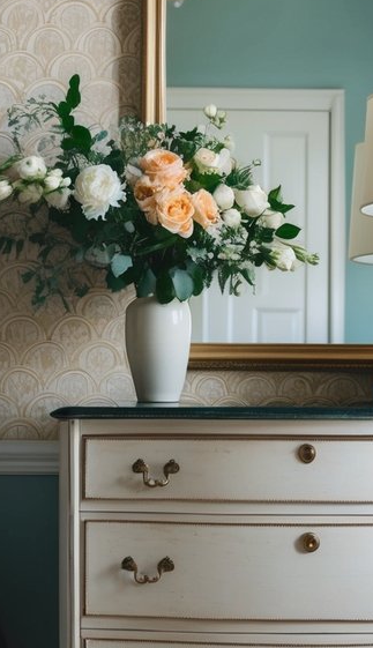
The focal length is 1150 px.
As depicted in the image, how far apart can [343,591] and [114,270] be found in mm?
748

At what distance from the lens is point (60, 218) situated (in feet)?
7.81

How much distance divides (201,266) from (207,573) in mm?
620

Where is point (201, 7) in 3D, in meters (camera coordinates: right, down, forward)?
(0.04, -0.71, 2.59)

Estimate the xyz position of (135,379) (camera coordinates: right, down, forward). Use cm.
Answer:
(-10, 11, 235)

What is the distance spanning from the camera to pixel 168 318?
231 cm

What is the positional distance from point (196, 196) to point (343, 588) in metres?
0.78

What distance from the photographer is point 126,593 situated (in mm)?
2102

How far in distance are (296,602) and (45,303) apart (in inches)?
36.9

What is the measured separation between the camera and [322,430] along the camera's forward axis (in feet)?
6.72

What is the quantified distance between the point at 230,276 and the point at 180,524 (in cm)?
59

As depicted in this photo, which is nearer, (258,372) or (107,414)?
(107,414)

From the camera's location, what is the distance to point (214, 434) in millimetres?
2076

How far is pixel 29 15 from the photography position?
2.63 m

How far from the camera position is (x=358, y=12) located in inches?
101

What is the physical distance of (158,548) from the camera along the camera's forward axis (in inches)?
82.3

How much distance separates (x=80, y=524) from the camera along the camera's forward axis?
2123mm

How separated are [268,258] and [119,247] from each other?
307mm

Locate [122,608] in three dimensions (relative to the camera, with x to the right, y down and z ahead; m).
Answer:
(-0.12, 0.52, 2.10)
